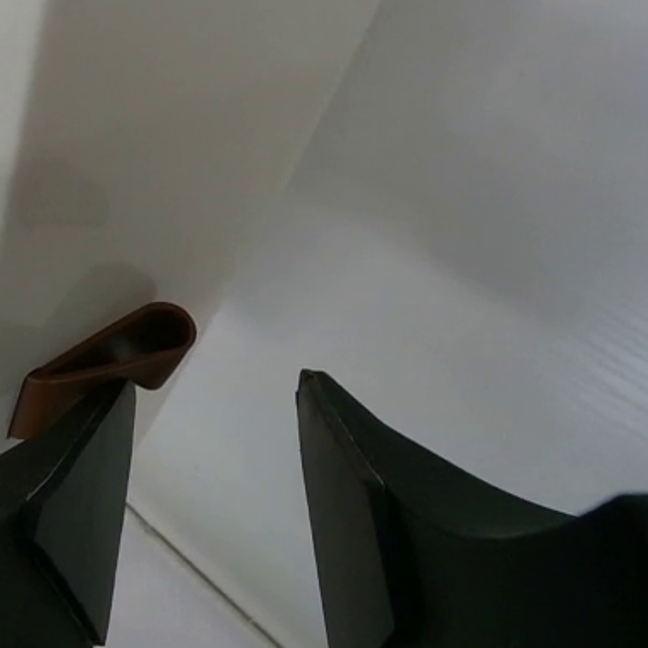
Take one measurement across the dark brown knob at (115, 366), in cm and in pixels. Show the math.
Actual size: about 4.3 cm
Edges: (10, 427), (194, 321)
Size in the image = sqrt((194 - 10)^2 + (427 - 321)^2) = 212 px
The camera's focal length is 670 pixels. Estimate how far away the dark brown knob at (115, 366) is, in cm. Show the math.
Depth = focal length * actual size / size in the image = 670 * 4.3 / 212 = 13.6 cm
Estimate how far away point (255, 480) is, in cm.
40.5
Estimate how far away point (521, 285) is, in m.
0.263
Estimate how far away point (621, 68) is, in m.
0.216
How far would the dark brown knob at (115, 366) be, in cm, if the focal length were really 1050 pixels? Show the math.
Depth = focal length * actual size / size in the image = 1050 * 4.3 / 212 = 21.3 cm
